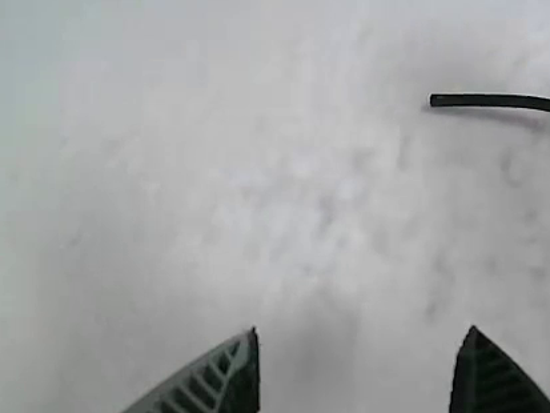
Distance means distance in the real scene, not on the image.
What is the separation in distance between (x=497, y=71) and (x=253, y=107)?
3.63 inches

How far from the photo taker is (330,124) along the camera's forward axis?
227 millimetres

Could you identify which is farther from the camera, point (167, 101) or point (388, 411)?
point (167, 101)

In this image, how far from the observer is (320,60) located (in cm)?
24.2

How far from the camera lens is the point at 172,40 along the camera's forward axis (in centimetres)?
26.5

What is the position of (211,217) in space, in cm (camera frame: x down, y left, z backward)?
(0.4, 2.3, -21.9)

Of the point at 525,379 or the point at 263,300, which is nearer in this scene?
the point at 525,379

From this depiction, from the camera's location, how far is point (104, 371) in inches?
7.89

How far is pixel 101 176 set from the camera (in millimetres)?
238

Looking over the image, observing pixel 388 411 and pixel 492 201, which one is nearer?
pixel 388 411

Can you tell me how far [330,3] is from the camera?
0.255m

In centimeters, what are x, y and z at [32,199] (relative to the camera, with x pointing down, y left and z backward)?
(-0.3, 9.5, -24.1)

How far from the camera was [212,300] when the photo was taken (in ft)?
0.668

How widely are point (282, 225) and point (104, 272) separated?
0.219 ft

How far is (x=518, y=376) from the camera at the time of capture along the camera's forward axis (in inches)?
4.22

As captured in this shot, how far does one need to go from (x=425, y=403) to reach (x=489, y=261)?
0.162ft

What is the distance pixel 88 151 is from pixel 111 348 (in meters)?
0.084

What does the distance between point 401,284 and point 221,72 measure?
0.384 feet

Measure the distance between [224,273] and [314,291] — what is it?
1.29 inches

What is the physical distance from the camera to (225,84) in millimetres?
247

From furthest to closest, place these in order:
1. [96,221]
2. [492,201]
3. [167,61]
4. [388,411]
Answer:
1. [167,61]
2. [96,221]
3. [492,201]
4. [388,411]

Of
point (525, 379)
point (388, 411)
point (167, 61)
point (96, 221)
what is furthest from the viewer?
point (167, 61)

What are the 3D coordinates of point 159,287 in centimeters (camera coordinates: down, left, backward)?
(2.8, 4.0, -21.0)
